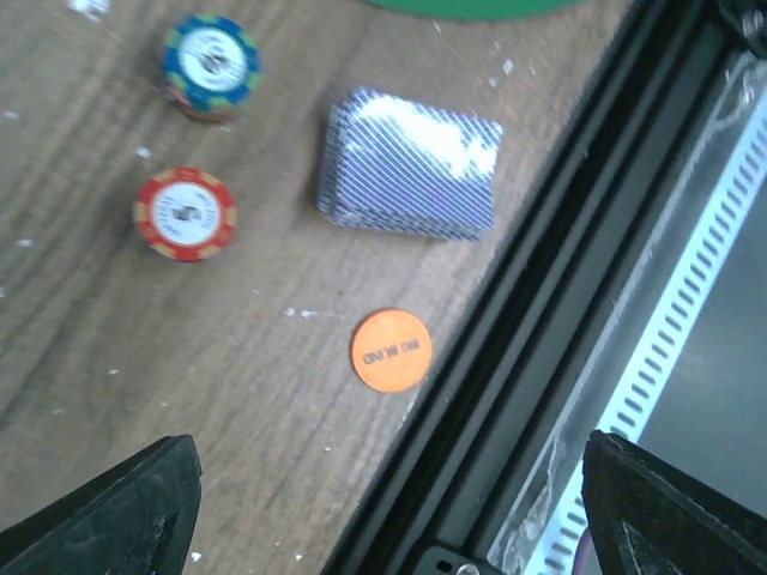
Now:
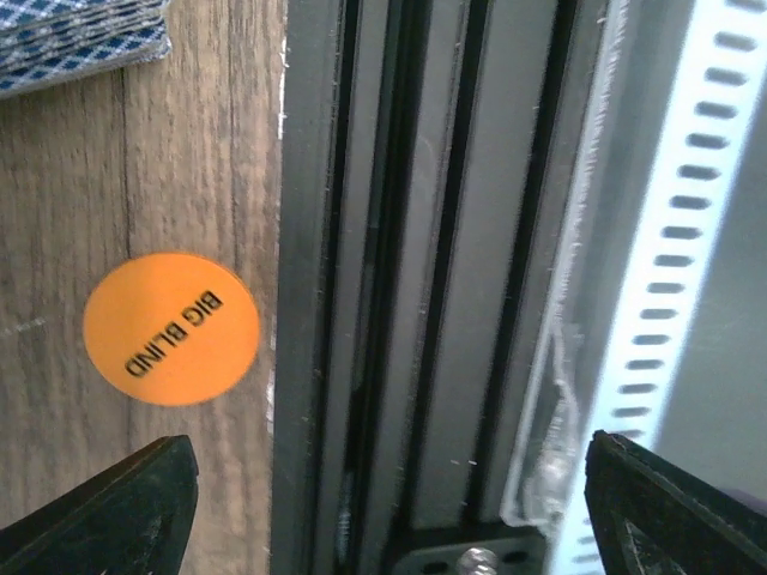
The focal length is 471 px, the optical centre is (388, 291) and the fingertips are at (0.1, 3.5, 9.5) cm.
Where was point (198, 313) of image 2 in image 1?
[407, 346]
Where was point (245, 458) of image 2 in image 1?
[379, 437]
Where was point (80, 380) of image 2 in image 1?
[338, 353]
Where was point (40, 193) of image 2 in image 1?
[376, 265]
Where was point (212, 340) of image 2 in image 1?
[406, 362]
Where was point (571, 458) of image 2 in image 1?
[540, 527]
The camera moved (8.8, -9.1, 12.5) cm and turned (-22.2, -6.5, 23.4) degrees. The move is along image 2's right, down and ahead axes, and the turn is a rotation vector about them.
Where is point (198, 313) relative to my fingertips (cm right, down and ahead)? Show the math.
Match in image 1: (407, 346)
Lens distortion: small
Without the rotation = (407, 346) rotated by (22.2, 6.5, -23.4) degrees = (445, 140)
Parallax in x = 445 - 198 = 247 px
Pixels from centre = 445 - 388 = 57 px
Depth = (focal length · move right - pixels from centre · move ahead) / parallax = (471 · 8.8 - 57 · 12.5) / 247 = (4144.8 - 712.5) / 247 = 3432.3 / 247 = 13.9 cm
Right of the camera = (x - centre x) · depth / focal length = (198 - 388) · 13.9 / 471 = -5.6 cm
Down from the camera = (y - centre y) · depth / focal length = (313 - 291) · 13.9 / 471 = 0.6 cm
Offset = (right, down, depth) - fingertips = (-5.6, 0.6, 13.9) - (0.1, 3.5, 9.5) = (-5.7, -2.9, 4.4) cm
Between the fingers? no
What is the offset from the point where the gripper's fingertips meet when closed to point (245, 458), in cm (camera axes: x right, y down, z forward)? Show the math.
Match in image 1: (379, 437)
Lens distortion: small
Without the rotation = (379, 437) rotated by (22.2, 6.5, -23.4) degrees = (452, 236)
Parallax in y = 236 - 458 = -222 px
Pixels from centre = 236 - 291 = -55 px
Depth = (focal length · move down - pixels from centre · move ahead) / parallax = (471 · (-9.1) - (-55) · 12.5) / (-222) = (-4286.1 - (-687.5)) / (-222) = -3598.6 / (-222) = 16.2 cm
Right of the camera = (x - centre x) · depth / focal length = (245 - 388) · 16.2 / 471 = -4.9 cm
Down from the camera = (y - centre y) · depth / focal length = (458 - 291) · 16.2 / 471 = 5.7 cm
Offset = (right, down, depth) - fingertips = (-4.9, 5.7, 16.2) - (0.1, 3.5, 9.5) = (-5.0, 2.2, 6.7) cm
Between the fingers? no
